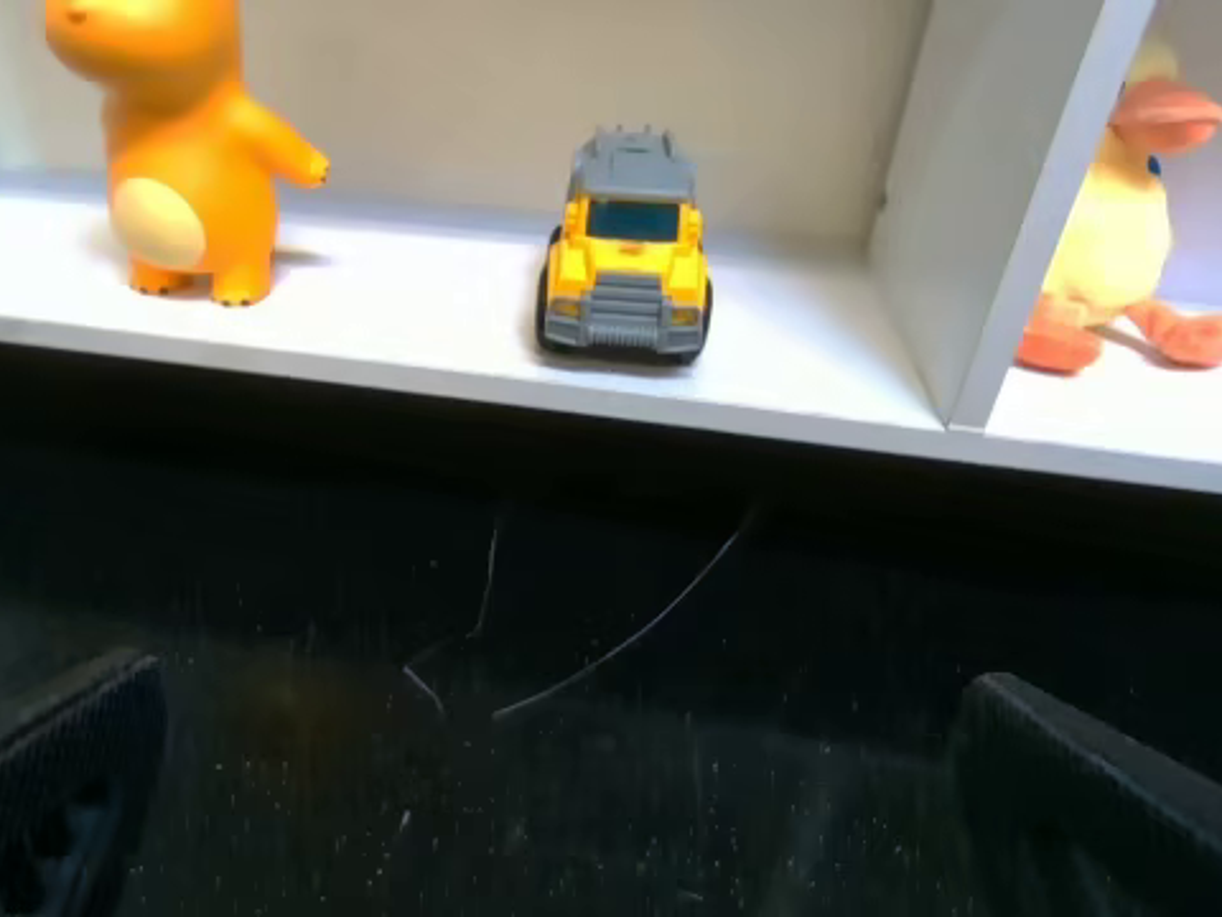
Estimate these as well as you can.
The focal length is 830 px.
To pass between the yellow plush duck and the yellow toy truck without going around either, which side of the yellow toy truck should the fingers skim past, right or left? Right
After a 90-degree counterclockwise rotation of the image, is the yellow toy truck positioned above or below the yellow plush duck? Below
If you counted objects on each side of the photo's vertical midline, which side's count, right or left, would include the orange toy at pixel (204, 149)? Left
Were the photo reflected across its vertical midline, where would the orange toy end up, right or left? Right
